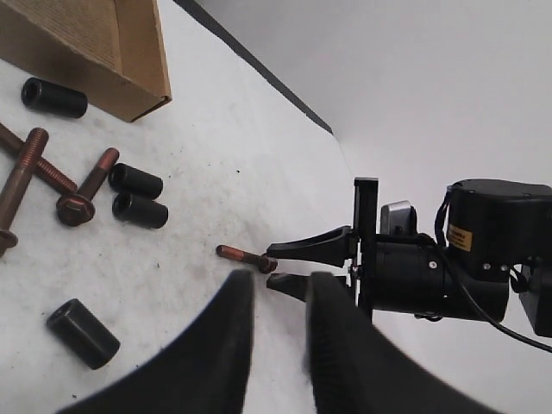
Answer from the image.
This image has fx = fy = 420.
From the camera, how far is the sleeves at (137, 180)? (Unit: inches)

11.4 inches

At what distance from the camera does point (210, 185) appear? (Unit: inches)

15.6 inches

How much distance separates the camera from point (131, 157)? (Unit: inches)

12.5 inches

Find the real distance, not the image one, between point (493, 268) and point (25, 291). (Unit: inches)

11.7 inches

How much extra depth does point (311, 61) have over point (25, 291)? (Unit: inches)

31.3 inches

